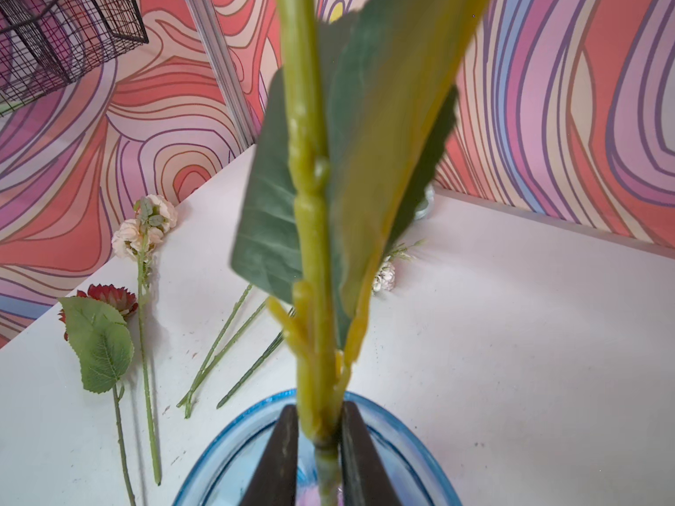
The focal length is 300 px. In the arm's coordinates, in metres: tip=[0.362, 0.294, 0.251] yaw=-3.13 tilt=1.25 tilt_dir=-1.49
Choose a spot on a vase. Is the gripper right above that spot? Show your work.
Vase: at (214, 487)
Where the gripper would land: (315, 418)
Offset right in the image ≈ -0.043 m
Offset up in the image ≈ -0.013 m
Image right, in the arm's axes = (cos(yaw), sin(yaw)) = (cos(-3.13), sin(-3.13)) = (-1.000, -0.012)
Image up, in the arm's axes = (-sin(yaw), cos(yaw)) = (0.012, -1.000)
Move = offset right × image right + offset up × image up = -0.043 × (-1.000, -0.012) + (-0.013) × (0.012, -1.000) = (0.043, 0.014) m
New position = tip + move = (0.362, 0.294) + (0.043, 0.014) = (0.405, 0.308) m
Distance to move = √(0.043² + 0.014²) = 0.045 m
Lined up (within 0.02 m)? 0.045 ≥ 0.02, so no
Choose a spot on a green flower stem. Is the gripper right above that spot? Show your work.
Green flower stem: at (117, 396)
Where the gripper would land: (315, 418)
Offset right in the image ≈ -0.300 m
Offset up in the image ≈ 0.109 m
Image right, in the arm's axes = (cos(yaw), sin(yaw)) = (cos(-3.13), sin(-3.13)) = (-1.000, -0.012)
Image up, in the arm's axes = (-sin(yaw), cos(yaw)) = (0.012, -1.000)
Move = offset right × image right + offset up × image up = -0.300 × (-1.000, -0.012) + 0.109 × (0.012, -1.000) = (0.301, -0.105) m
New position = tip + move = (0.362, 0.294) + (0.301, -0.105) = (0.663, 0.189) m
Distance to move = √(0.301² + (-0.105)²) = 0.319 m
Lined up (within 0.02 m)? 0.319 ≥ 0.02, so no
